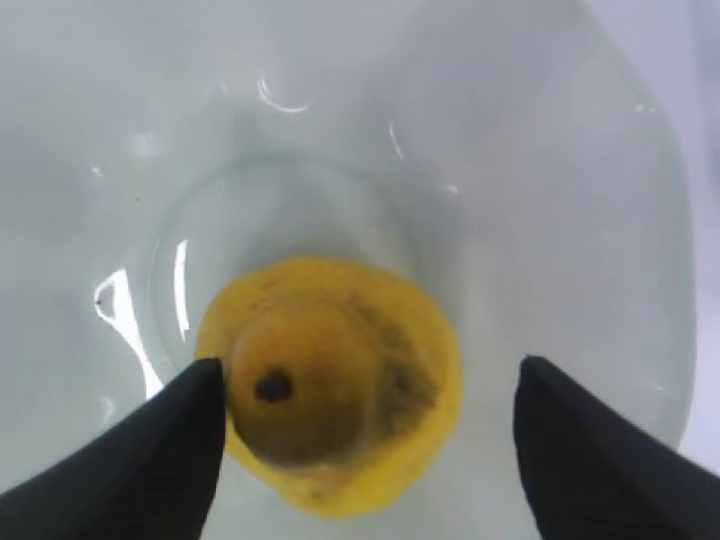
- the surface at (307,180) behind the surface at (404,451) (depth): 0.056 m
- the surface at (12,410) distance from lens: 0.147 m
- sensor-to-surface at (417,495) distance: 0.194 m
